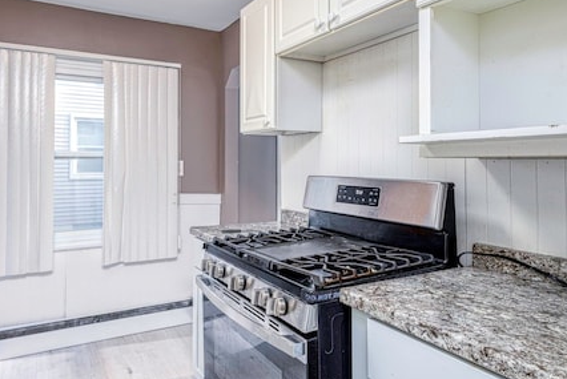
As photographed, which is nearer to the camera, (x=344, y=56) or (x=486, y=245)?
(x=486, y=245)

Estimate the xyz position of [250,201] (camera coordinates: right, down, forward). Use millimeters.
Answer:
(-283, 93, 3257)

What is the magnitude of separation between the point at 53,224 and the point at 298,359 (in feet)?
7.31

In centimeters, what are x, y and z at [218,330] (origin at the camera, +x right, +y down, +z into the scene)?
(-28, 59, 168)

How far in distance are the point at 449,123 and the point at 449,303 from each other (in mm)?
593

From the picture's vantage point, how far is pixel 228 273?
1.60 meters

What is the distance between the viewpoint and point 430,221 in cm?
151

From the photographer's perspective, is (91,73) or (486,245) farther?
(91,73)

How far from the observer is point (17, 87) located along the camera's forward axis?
2370 mm

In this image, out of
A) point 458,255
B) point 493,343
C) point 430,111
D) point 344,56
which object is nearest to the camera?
point 493,343

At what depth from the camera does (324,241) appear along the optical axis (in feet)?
5.91

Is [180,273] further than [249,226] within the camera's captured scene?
Yes

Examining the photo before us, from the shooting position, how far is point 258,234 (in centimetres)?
194

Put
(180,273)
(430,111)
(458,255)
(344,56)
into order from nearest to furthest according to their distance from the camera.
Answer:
1. (430,111)
2. (458,255)
3. (344,56)
4. (180,273)

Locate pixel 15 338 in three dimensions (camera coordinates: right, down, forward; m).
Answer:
(-1.78, 0.99, 2.48)

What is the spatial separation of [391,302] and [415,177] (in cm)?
79

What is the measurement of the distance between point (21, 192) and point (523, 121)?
9.01 feet

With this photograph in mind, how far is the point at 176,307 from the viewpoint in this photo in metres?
3.12

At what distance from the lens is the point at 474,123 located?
4.77 ft

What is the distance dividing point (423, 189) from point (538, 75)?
1.65 ft

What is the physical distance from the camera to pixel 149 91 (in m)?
2.88

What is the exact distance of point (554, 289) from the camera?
4.24ft

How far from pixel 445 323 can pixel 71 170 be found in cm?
266
